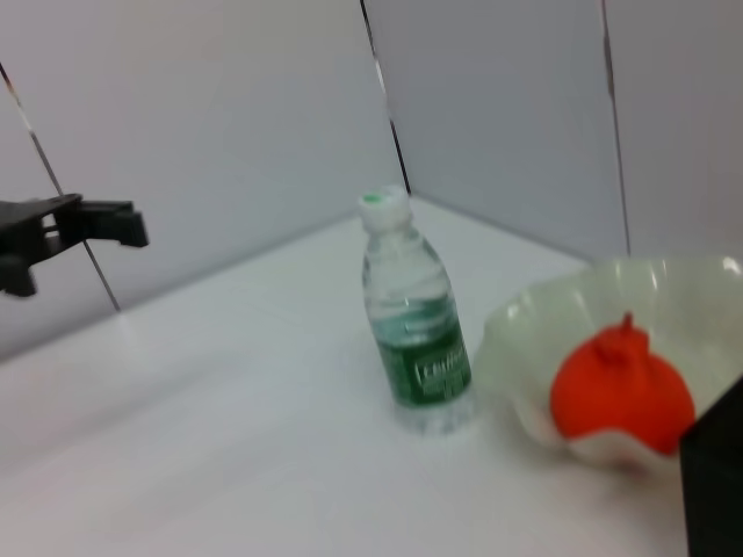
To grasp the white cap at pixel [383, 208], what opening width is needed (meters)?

0.031 m

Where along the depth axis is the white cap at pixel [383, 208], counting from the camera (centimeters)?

42.7 cm

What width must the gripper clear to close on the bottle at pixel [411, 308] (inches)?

2.3 in

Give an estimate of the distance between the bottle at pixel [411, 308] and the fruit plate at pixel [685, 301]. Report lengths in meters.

0.208 m

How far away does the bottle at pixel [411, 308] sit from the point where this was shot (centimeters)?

45.0 cm

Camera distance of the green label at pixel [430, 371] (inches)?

18.4 in

